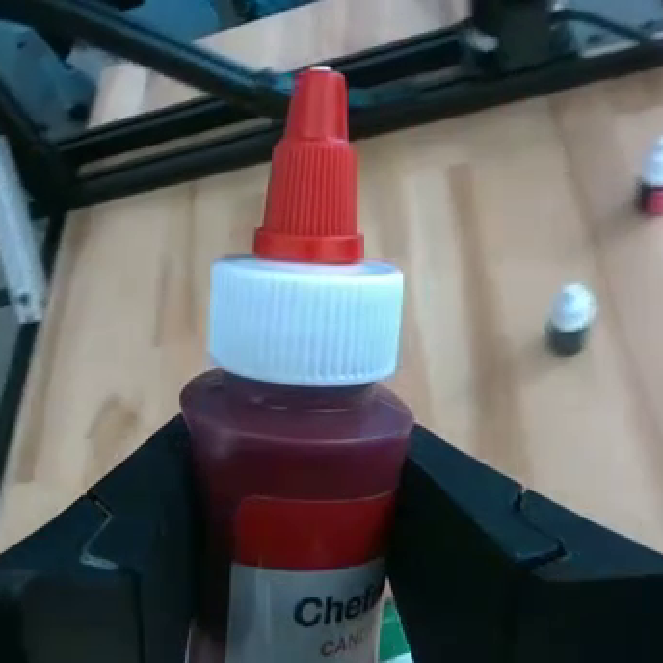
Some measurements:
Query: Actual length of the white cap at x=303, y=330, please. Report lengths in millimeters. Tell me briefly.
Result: About 26 mm, I think.
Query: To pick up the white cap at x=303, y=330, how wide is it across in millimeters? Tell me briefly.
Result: About 16 mm.
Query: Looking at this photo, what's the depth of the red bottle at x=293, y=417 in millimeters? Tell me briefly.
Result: The red bottle at x=293, y=417 sits about 84 mm away.
